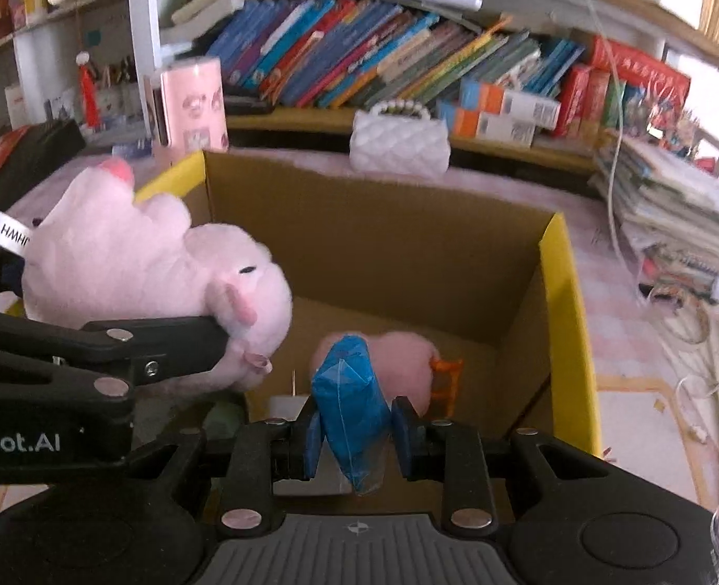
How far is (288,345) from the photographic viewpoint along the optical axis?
0.273m

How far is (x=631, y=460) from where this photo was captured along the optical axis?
208mm

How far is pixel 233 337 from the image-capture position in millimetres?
125

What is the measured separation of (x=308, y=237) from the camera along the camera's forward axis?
0.256m

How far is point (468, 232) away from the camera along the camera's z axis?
223 mm

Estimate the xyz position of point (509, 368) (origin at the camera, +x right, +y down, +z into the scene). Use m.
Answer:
(0.090, 0.045, 0.220)

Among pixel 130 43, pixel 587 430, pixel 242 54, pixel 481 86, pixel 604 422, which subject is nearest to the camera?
pixel 587 430

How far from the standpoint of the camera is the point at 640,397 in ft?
0.811

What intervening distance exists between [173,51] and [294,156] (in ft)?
0.950

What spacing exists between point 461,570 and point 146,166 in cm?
61.3

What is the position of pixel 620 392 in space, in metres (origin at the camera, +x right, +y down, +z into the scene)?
(0.208, 0.076, 0.252)

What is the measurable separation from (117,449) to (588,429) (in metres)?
0.130

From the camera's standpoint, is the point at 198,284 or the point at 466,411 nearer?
the point at 198,284

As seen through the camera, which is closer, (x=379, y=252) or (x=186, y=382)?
(x=186, y=382)

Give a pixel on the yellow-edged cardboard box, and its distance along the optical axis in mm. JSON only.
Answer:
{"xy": [568, 300], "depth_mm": 154}

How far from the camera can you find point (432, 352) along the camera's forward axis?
0.214m

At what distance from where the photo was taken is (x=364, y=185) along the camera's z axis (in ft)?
0.729

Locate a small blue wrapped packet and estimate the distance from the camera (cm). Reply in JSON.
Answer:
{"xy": [351, 410], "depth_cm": 12.2}

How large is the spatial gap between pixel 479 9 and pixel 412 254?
494 mm
